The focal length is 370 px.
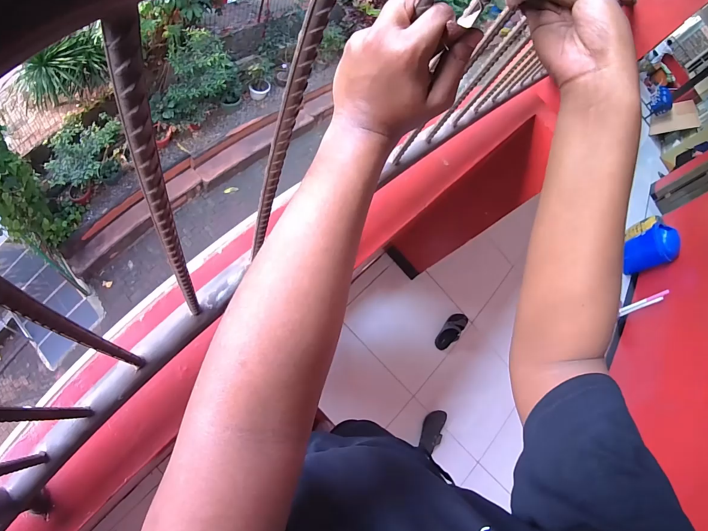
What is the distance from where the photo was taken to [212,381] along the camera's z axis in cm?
20.4

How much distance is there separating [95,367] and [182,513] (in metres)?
0.40

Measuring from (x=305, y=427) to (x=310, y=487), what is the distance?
146mm

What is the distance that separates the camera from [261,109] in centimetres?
643.0

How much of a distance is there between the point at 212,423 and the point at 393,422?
169.5cm

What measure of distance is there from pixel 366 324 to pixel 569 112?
1.80 meters

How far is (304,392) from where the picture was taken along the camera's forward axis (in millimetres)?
225

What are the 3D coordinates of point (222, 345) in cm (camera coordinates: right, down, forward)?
(-8.1, 4.8, 21.4)

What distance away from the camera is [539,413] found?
0.25 m

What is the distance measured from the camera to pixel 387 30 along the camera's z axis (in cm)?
21.2

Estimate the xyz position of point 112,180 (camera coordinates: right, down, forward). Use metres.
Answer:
(-3.737, -1.402, 4.742)

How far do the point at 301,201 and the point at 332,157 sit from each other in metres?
0.04

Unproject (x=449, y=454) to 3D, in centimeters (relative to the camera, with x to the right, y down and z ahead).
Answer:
(50.7, 100.3, 173.5)

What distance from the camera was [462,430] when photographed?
5.938 feet

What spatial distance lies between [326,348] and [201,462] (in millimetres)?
109

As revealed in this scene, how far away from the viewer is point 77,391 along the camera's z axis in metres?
0.41

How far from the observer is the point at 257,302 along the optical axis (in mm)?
221

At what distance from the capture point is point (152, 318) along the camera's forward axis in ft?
1.58
